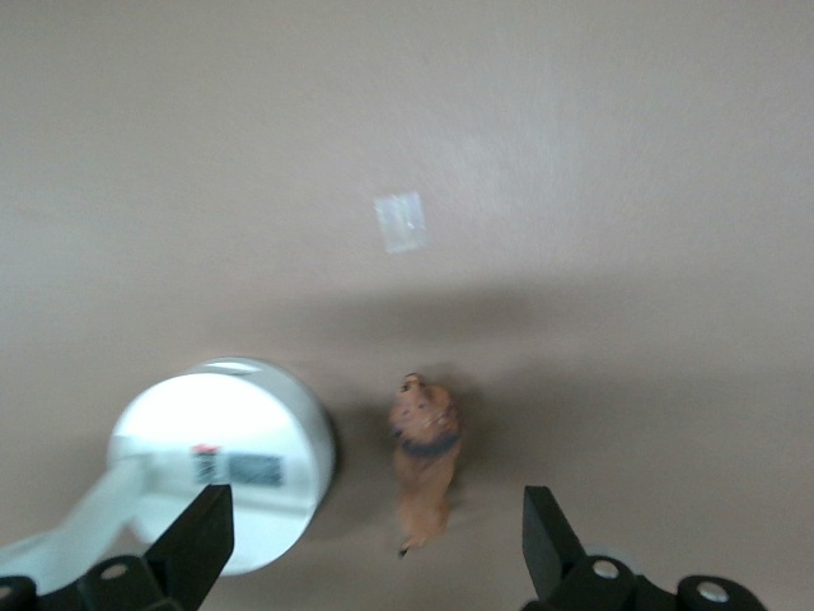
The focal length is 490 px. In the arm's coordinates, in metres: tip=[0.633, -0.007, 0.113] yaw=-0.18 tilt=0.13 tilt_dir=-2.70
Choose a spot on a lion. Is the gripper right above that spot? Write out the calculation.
Lion: pixel (427, 462)
Where the gripper would land: (400, 434)
Error right in the picture ≈ 0.012 m
Error up in the picture ≈ -0.016 m
Picture right, in the arm's axes = (cos(yaw), sin(yaw)) = (cos(-0.18), sin(-0.18)) = (0.984, -0.179)
Picture up, in the arm's axes = (-sin(yaw), cos(yaw)) = (0.179, 0.984)
Move = error right × picture right + error up × picture up = 0.012 × (0.984, -0.179) + (-0.016) × (0.179, 0.984) = (0.009, -0.018) m
Goal = tip + move = (0.633, -0.007) + (0.009, -0.018) = (0.642, -0.025) m
Distance to move = √(0.009² + (-0.018)²) = 0.02012 m
Lined up (within 0.02 m)? 0.02012 ≥ 0.02, so no
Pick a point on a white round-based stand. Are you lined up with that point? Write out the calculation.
White round-based stand: pixel (223, 460)
Where the gripper would land: (400, 434)
Error right in the picture ≈ -0.105 m
Error up in the picture ≈ -0.036 m
Picture right, in the arm's axes = (cos(yaw), sin(yaw)) = (cos(-0.18), sin(-0.18)) = (0.984, -0.179)
Picture up, in the arm's axes = (-sin(yaw), cos(yaw)) = (0.179, 0.984)
Move = error right × picture right + error up × picture up = -0.105 × (0.984, -0.179) + (-0.036) × (0.179, 0.984) = (-0.110, -0.017) m
Goal = tip + move = (0.633, -0.007) + (-0.110, -0.017) = (0.523, -0.024) m
Distance to move = √((-0.110)² + (-0.017)²) = 0.111 m
Lined up (within 0.02 m)? 0.111 ≥ 0.02, so no
